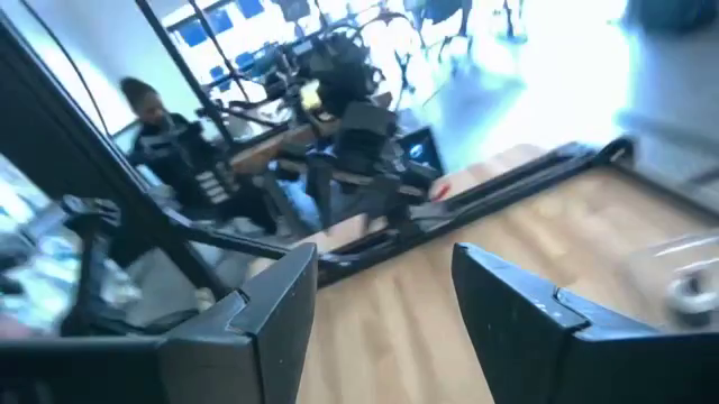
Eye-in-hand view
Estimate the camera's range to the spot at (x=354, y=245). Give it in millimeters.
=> 728 mm.
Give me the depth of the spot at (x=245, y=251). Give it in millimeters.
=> About 649 mm.
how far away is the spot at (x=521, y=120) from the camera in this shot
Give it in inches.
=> Roughly 107.1 in from the viewpoint.
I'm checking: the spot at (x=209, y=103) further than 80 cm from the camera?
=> yes
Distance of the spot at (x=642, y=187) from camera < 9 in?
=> no
